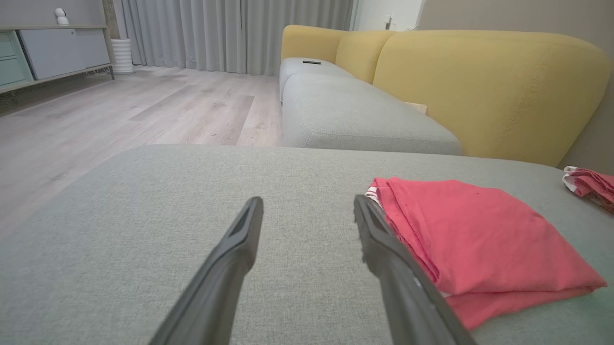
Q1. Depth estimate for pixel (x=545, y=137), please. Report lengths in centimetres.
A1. I'd estimate 67.2 centimetres.

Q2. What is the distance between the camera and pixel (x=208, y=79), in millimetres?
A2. Pixel (x=208, y=79) sits about 2821 millimetres away.

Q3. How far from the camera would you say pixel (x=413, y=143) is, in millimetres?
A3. Depth: 713 millimetres.

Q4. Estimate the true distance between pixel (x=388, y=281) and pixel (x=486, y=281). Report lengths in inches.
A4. About 7.5 inches.

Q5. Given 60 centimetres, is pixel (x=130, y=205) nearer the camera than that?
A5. yes

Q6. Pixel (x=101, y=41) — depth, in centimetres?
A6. Approximately 213.7 centimetres.

